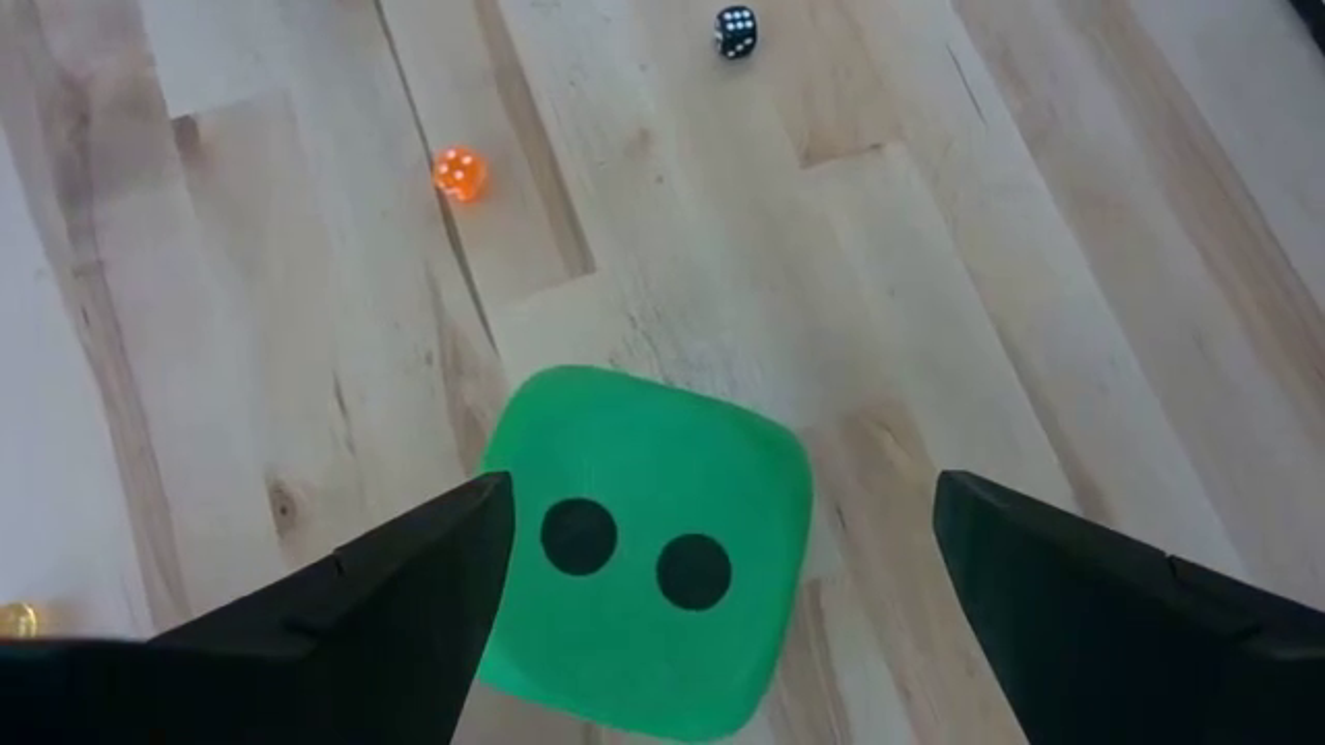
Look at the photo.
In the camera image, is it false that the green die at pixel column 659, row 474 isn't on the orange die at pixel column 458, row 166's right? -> yes
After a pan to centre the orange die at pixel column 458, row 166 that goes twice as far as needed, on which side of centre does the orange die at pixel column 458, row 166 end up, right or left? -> right
